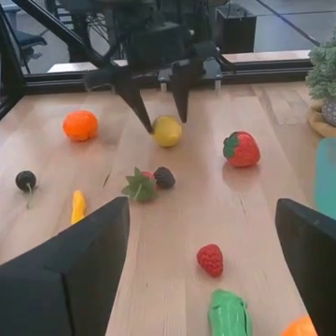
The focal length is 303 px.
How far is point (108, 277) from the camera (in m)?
0.085
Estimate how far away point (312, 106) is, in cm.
47.0
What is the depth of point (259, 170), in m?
0.390
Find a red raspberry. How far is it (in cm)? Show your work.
Pixel: (210, 258)
Opposite edges: (208, 245), (211, 276)
Span in pixels = sqrt((211 - 208)**2 + (276 - 245)**2) = 31 px
True span ~ 2.8 cm
Depth = focal length * true span / span in pixels = 303 * 2.8 / 31 = 27.4 cm
